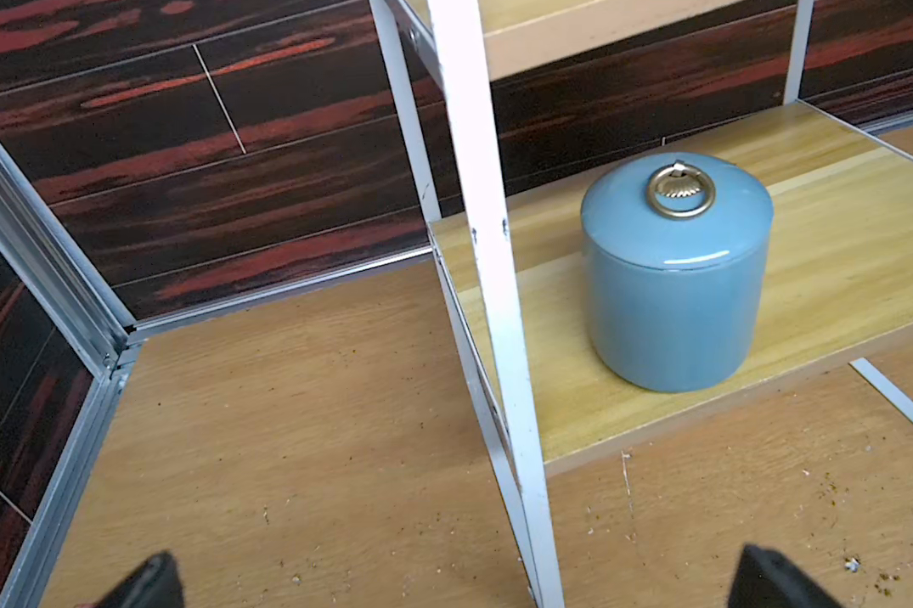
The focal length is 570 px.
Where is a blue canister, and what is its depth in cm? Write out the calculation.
Position in the image: (678, 211)
Endpoints: (677, 153), (677, 391)
Span in the image = 391 - 153 = 238 px
True span ≈ 9.6 cm
Depth = focal length · true span / span in the image = 570 · 9.6 / 238 = 23.0 cm
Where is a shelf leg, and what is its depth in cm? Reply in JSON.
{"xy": [904, 406], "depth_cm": 40.0}
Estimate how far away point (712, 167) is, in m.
0.229
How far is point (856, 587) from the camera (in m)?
0.328
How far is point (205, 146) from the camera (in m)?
0.564
